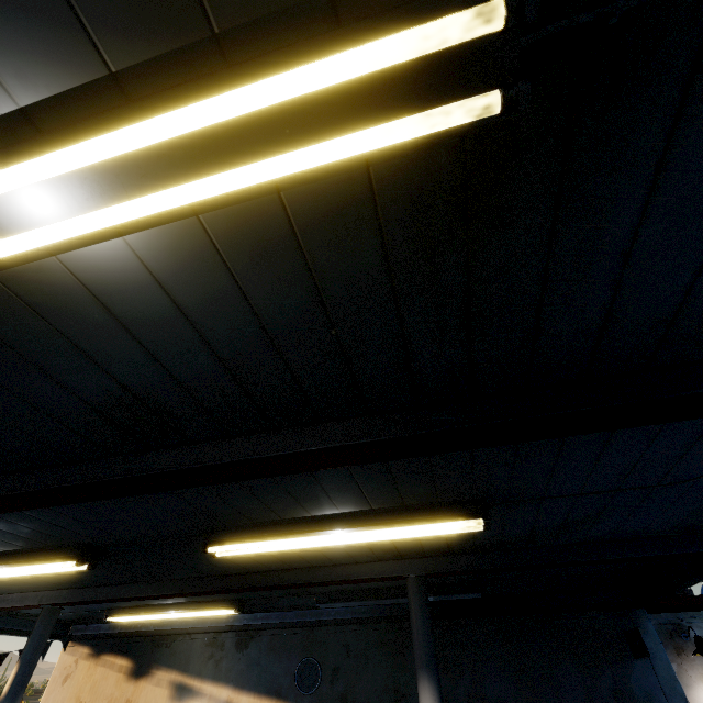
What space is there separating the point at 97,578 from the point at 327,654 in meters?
5.03

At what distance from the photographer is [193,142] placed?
1046 mm

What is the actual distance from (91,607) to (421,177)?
10.2 metres

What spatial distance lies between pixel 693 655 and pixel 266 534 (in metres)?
8.59

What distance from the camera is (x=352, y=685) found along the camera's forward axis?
7.13 m

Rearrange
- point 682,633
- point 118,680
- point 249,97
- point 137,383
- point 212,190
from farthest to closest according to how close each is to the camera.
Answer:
point 118,680, point 682,633, point 137,383, point 212,190, point 249,97

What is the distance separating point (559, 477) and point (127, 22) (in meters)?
3.80

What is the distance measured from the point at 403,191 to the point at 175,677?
1124 cm

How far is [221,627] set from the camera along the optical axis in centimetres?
820

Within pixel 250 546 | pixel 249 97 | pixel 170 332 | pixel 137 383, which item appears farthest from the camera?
pixel 250 546

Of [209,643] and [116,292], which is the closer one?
[116,292]

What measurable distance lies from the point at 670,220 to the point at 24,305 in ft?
9.14

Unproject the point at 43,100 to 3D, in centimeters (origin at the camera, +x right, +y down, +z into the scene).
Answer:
(-93, -76, 106)

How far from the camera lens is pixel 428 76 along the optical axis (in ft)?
3.10

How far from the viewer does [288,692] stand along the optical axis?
24.0 feet

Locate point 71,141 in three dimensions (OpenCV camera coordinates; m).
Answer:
(-0.82, -0.62, 1.04)

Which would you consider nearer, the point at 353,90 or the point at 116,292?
the point at 353,90

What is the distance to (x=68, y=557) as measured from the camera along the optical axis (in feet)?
13.7

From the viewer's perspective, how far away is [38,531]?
3.84m

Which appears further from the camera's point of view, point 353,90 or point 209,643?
point 209,643

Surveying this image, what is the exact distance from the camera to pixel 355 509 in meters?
3.55

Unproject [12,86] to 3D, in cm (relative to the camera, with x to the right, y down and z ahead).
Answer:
(-100, -78, 104)

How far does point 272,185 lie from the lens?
49.3 inches
